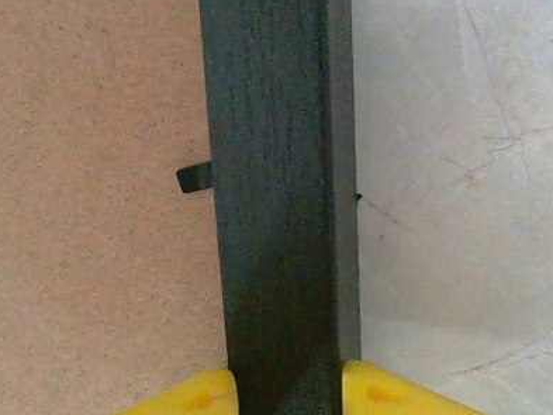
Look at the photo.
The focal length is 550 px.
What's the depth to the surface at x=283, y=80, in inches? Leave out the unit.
3.1
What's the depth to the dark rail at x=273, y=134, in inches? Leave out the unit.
3.2
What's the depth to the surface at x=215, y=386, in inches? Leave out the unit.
3.3
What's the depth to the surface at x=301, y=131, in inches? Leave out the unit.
3.1
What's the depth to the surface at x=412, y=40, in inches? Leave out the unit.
3.7
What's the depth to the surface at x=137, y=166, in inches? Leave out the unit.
4.5
